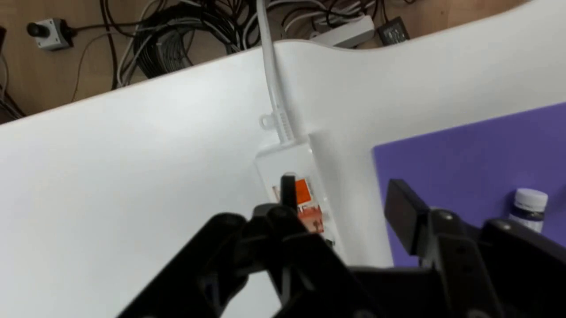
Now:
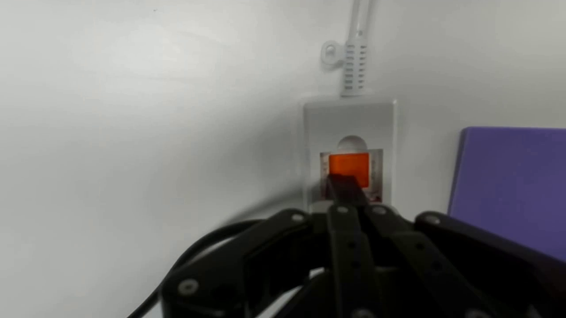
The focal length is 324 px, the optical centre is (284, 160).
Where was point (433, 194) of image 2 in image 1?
[365, 196]
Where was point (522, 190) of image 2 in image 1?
[430, 179]
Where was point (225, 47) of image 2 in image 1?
[199, 136]
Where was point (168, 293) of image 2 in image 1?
on the gripper
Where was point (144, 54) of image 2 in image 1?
[154, 152]
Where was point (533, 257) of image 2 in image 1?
on the gripper
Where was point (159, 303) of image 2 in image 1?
on the gripper
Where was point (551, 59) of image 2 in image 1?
[417, 87]
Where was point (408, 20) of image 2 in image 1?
[308, 89]
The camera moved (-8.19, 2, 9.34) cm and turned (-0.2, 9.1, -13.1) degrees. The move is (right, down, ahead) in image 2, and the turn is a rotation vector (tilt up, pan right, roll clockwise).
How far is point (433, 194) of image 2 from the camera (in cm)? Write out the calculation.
In image 1: (365, 196)
Lens distortion: small
With the camera's turn undone = (365, 196) rotated by (0.2, -9.1, 13.1) degrees = (303, 205)
Shift in x = 303 − 433 = -130 px
Pixels from centre = 303 − 284 = 19 px
Depth = (focal length × move right − pixels from centre × move ahead) ÷ shift = (324 × (-8.19) − 19 × 9.34) ÷ (-130) = (-2653.56 − 177.46) ÷ (-130) = -2831.02 ÷ (-130) = 21.8 cm
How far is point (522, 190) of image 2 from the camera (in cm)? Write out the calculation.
In image 1: (430, 179)
Lens distortion: small
With the camera's turn undone = (430, 179) rotated by (0.2, -9.1, 13.1) degrees = (365, 202)
Shift in x = 365 − 522 = -157 px
Pixels from centre = 365 − 284 = 81 px
Depth = (focal length × move right − pixels from centre × move ahead) ÷ shift = (324 × (-8.19) − 81 × 9.34) ÷ (-157) = (-2653.56 − 756.54) ÷ (-157) = -3410.1 ÷ (-157) = 21.7 cm
